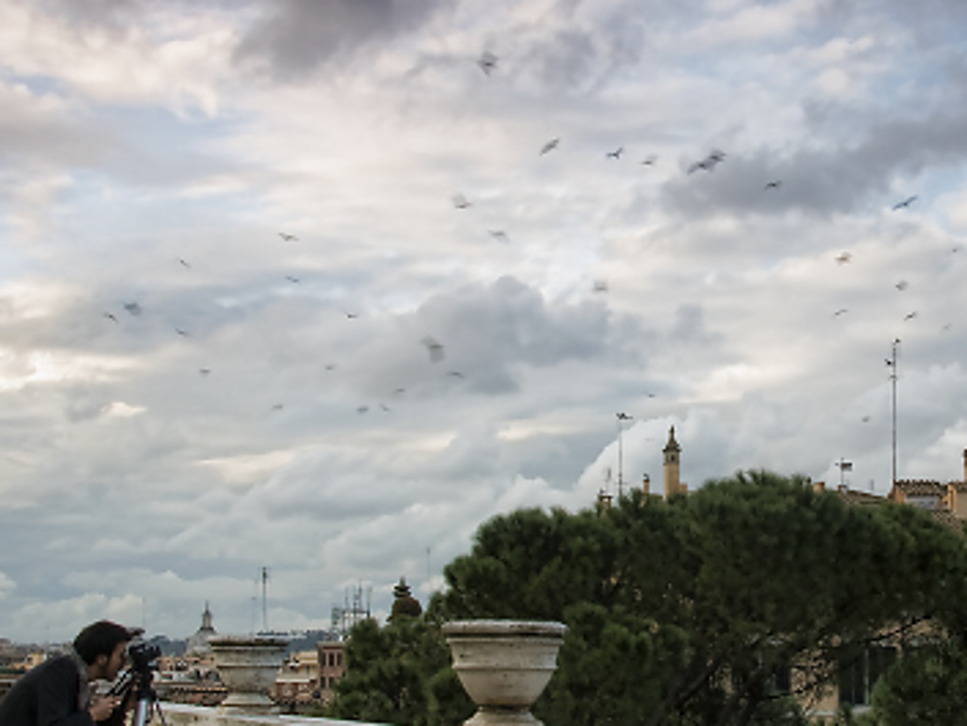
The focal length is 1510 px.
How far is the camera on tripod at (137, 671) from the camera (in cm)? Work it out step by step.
Edges: (155, 640), (131, 698)
Real span: about 28.8 cm
Span in pixels = sqrt((155 - 131)^2 + (698 - 640)^2) = 63 px
Depth = focal length * real span / span in pixels = 1510 * 28.8 / 63 = 690.3 cm
